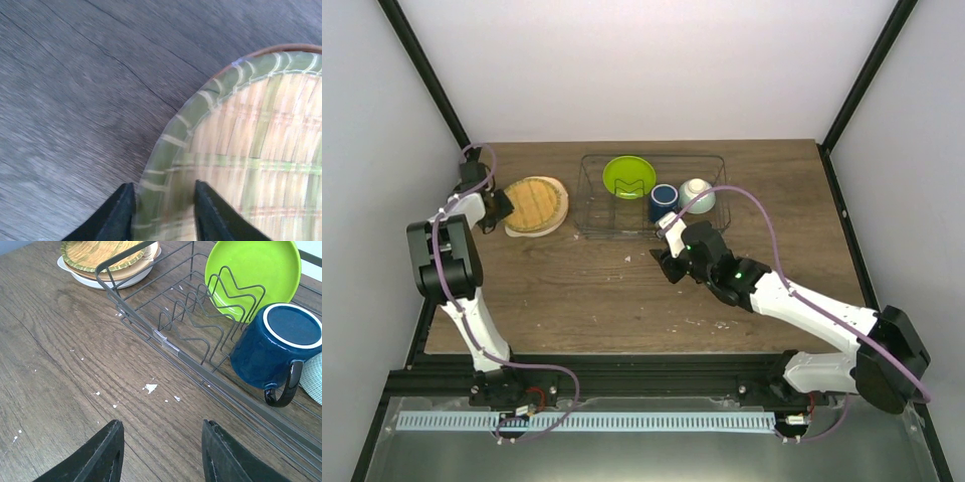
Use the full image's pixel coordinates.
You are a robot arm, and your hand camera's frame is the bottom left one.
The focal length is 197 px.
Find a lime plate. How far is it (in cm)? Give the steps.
Position in the image: (251, 271)
Opposite edges: (205, 282), (299, 282)
Apparent span = 299 - 205 = 94 px
Real span: about 14.4 cm
Depth = focal length * real span / apparent span = 197 * 14.4 / 94 = 30.2 cm
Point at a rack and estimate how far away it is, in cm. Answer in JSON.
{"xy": [166, 343], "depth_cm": 20.6}
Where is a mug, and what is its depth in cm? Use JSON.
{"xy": [271, 356], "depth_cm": 21.6}
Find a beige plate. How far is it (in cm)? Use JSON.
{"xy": [138, 267], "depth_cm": 37.8}
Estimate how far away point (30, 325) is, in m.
0.353
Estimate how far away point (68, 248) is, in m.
0.408
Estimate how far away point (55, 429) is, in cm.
26.1
